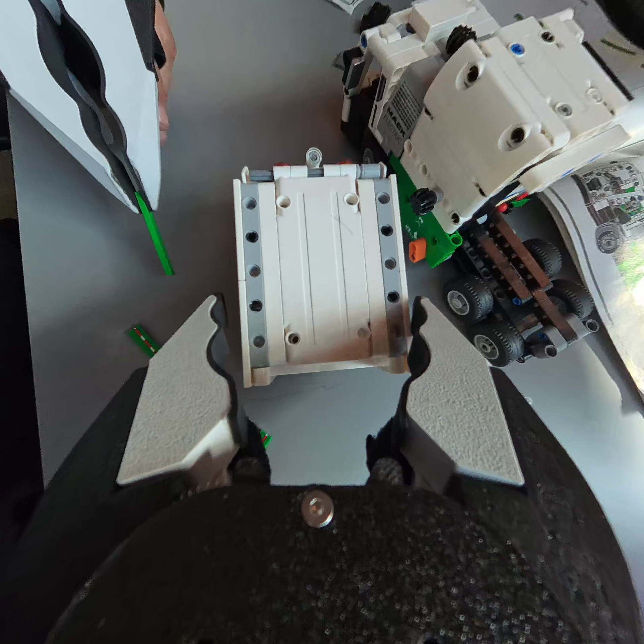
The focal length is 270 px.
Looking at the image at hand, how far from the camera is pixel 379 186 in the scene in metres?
0.132

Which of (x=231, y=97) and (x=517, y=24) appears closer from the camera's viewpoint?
(x=517, y=24)

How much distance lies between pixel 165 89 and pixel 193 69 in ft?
0.215

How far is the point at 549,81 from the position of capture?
0.107m

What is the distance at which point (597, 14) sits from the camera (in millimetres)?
251

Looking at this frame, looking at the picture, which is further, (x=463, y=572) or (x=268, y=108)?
(x=268, y=108)

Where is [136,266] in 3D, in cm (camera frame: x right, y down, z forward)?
(-12.5, -3.7, 18.2)

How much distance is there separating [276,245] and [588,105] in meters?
0.137

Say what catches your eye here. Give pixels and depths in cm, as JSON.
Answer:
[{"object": "instruction booklet", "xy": [606, 237], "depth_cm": 19.1}]

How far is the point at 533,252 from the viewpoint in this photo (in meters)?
0.173

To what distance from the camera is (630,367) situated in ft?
0.608

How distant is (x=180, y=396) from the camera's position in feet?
0.250

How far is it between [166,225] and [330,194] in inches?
5.00

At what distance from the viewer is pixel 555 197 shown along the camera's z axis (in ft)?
0.624

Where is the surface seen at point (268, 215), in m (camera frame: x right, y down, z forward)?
(-0.025, -0.050, 0.127)

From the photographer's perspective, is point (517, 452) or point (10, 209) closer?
point (517, 452)

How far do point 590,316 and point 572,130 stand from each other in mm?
153

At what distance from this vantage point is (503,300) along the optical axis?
173mm
